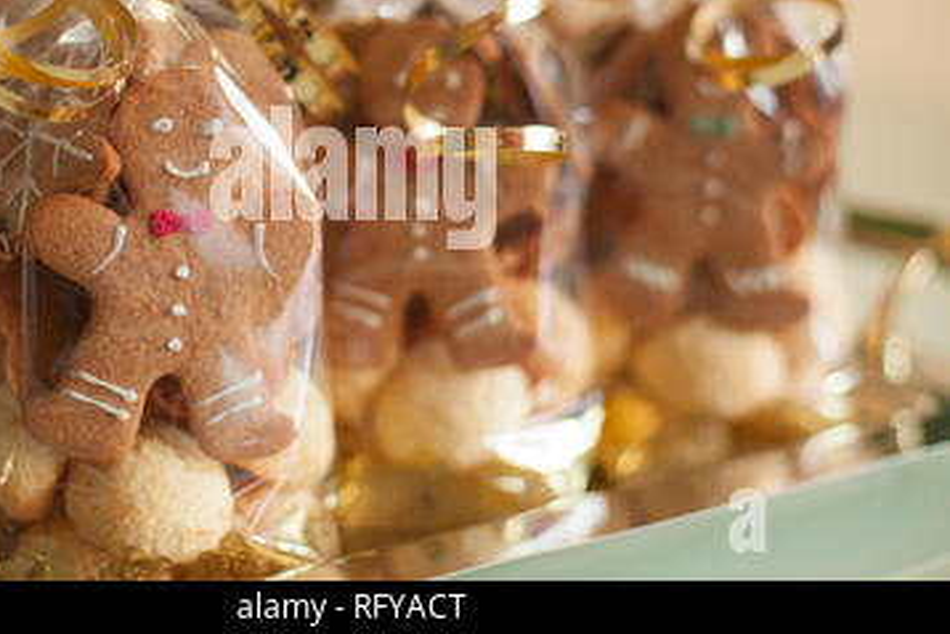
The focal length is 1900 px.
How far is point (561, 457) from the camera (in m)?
0.477
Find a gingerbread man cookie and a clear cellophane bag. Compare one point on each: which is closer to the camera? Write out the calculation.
Gingerbread man cookie: at (171, 285), depth ≈ 39.0 cm
Clear cellophane bag: at (712, 221), depth ≈ 50.1 cm
Depths: 39.0 < 50.1
Answer: gingerbread man cookie
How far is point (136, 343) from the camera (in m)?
0.389
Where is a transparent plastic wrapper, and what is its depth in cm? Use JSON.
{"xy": [455, 277], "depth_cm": 44.6}
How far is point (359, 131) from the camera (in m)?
0.447
